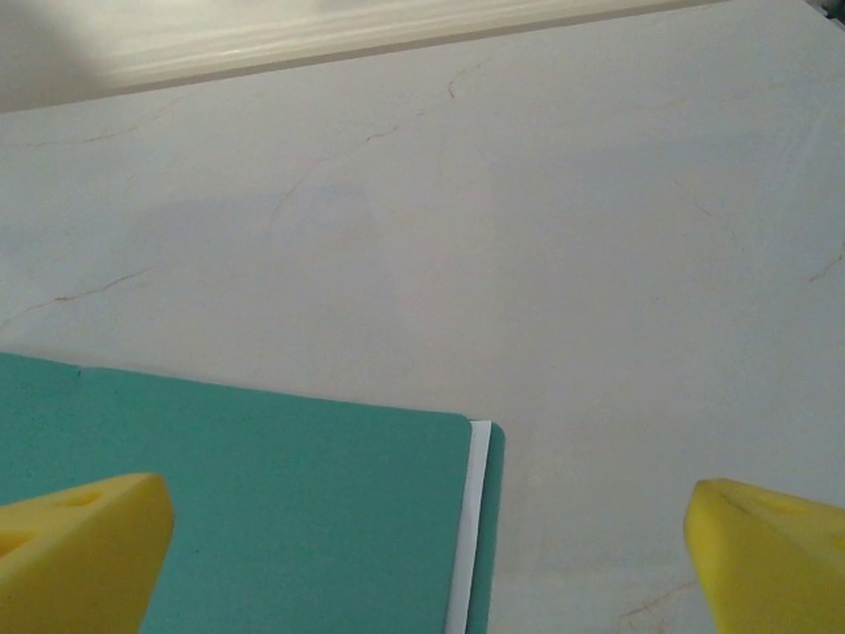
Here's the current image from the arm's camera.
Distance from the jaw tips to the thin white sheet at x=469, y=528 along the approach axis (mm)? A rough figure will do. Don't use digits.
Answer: forty-four millimetres
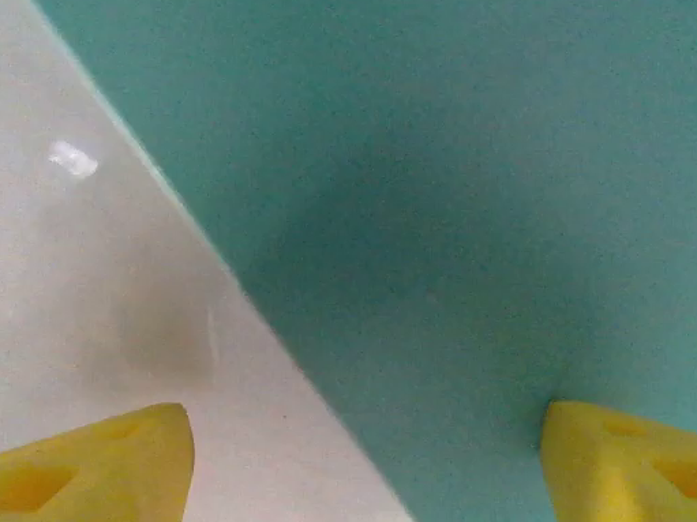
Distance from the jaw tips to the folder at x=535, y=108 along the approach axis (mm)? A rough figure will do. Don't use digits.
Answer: sixteen millimetres
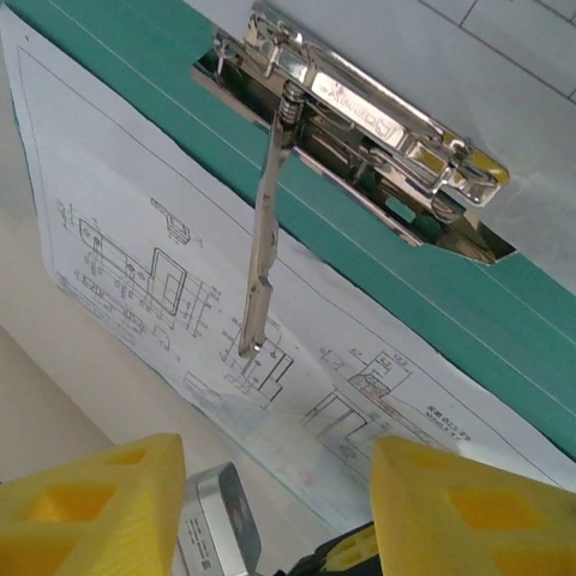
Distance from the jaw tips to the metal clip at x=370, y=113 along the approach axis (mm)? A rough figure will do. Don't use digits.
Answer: fifty millimetres
